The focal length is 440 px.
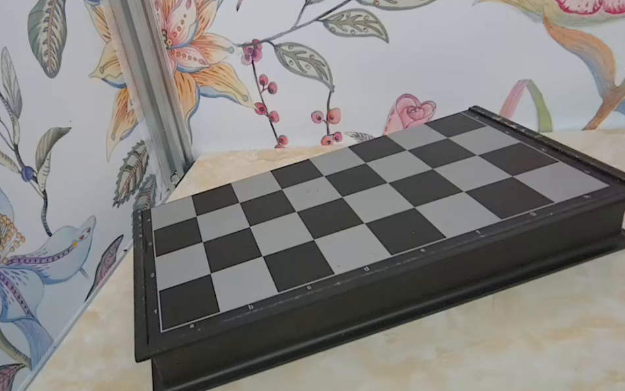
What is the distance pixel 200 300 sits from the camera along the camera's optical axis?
0.866ft

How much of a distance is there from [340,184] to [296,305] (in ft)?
0.412

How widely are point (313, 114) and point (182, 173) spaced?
0.181 m

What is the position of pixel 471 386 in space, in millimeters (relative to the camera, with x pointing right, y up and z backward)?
(78, -92, -247)

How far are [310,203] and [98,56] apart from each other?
0.274m

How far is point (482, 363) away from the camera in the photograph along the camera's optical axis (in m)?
0.258

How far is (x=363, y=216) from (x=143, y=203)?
0.297 m

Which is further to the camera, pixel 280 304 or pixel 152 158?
pixel 152 158

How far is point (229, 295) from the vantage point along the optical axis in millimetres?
265

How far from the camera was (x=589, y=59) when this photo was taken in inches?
17.85

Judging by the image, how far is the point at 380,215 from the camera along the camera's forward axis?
31.7 cm

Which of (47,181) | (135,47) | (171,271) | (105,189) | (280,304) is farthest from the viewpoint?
(135,47)

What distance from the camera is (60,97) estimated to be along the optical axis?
376 millimetres

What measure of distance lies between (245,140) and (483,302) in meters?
0.336

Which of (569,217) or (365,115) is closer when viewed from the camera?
(569,217)

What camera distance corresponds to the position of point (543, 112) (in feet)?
1.580

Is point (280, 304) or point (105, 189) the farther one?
point (105, 189)

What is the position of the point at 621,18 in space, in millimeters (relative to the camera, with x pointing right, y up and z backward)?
(251, 138, -435)

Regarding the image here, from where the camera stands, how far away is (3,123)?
31.7 centimetres

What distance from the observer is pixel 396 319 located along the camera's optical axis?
0.287 meters

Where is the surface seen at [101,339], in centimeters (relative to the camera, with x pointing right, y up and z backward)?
(-15.3, -9.7, -29.5)

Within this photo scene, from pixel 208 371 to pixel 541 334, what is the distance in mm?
188

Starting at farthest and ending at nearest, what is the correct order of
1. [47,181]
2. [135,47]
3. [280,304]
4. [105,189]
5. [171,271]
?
1. [135,47]
2. [105,189]
3. [47,181]
4. [171,271]
5. [280,304]
